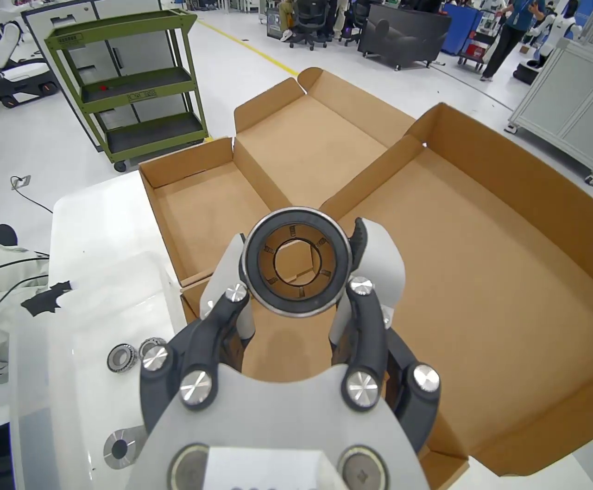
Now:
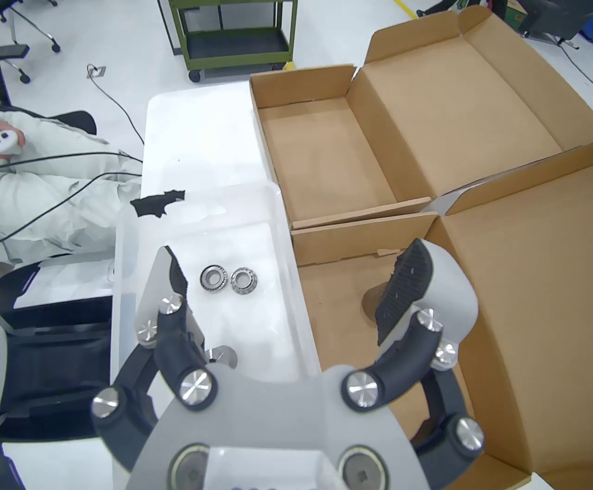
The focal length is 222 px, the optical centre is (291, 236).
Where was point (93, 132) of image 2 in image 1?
[13, 243]
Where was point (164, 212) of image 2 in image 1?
[57, 306]
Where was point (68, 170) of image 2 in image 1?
out of view
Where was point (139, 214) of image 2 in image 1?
[33, 314]
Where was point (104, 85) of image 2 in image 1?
[29, 193]
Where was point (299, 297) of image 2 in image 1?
hidden
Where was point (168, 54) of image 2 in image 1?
[93, 152]
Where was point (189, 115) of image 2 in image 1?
[93, 208]
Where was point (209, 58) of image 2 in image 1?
[131, 149]
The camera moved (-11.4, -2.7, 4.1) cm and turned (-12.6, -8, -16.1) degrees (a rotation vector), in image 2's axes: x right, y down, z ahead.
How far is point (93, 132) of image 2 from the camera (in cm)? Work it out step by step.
Same point in image 1: (13, 243)
Lens distortion: too large to triangulate
Depth ≈ 68.4 cm
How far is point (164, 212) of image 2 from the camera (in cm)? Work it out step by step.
Same point in image 1: (57, 306)
Lens distortion: too large to triangulate
Depth ≈ 27.8 cm
